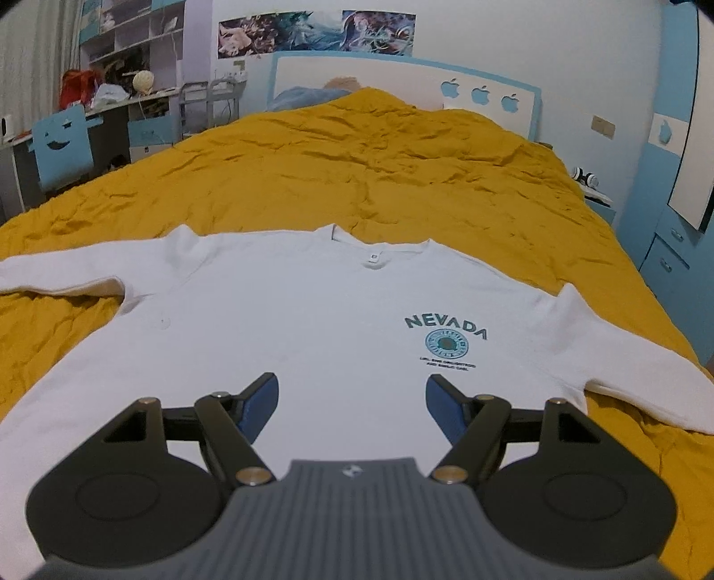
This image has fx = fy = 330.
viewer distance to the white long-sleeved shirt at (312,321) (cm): 35.4
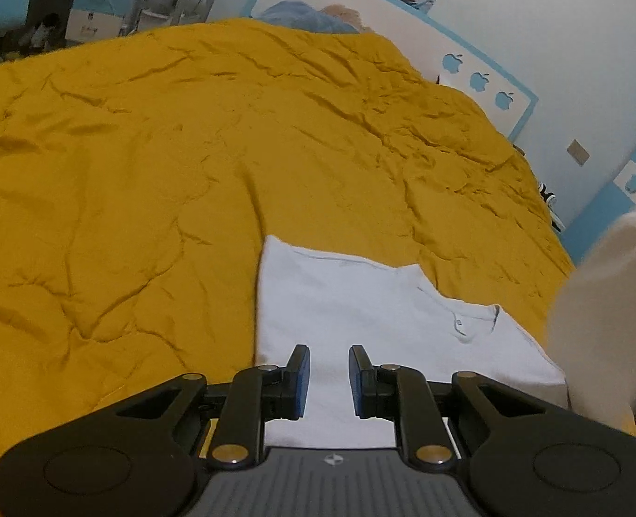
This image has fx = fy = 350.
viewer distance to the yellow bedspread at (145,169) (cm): 36.9
